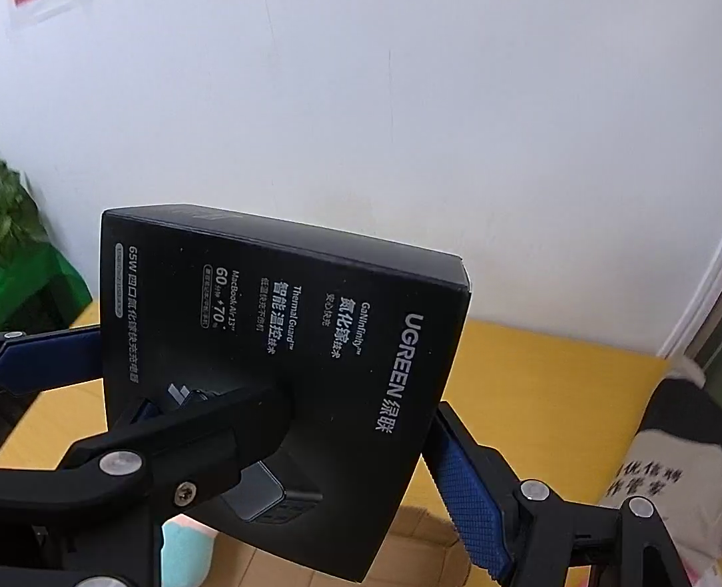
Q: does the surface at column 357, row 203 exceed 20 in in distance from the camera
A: Yep
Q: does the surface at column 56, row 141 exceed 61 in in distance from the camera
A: Nope
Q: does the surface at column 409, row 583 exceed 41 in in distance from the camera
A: Nope
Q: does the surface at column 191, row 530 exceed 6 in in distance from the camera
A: Yep
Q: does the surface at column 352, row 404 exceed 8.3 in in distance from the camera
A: Nope
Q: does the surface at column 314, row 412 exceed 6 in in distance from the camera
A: Nope
